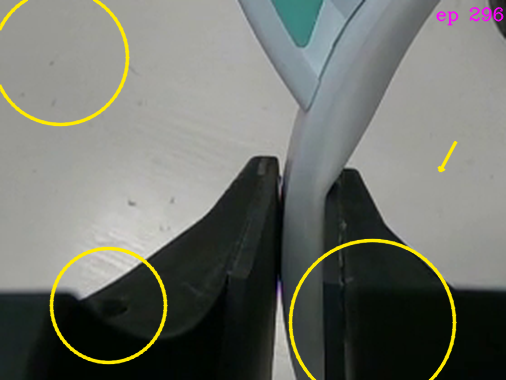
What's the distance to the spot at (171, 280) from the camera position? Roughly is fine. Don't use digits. eighty-nine millimetres
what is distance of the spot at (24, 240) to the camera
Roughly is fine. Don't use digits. four hundred sixty-four millimetres
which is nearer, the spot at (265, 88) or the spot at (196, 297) the spot at (196, 297)
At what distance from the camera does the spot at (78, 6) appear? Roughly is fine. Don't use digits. five hundred six millimetres
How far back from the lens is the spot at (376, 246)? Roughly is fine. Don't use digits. ninety-nine millimetres
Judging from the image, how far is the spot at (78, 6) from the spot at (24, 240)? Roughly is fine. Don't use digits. one hundred sixty-six millimetres
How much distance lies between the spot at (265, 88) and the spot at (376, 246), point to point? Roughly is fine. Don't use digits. three hundred eighty-six millimetres
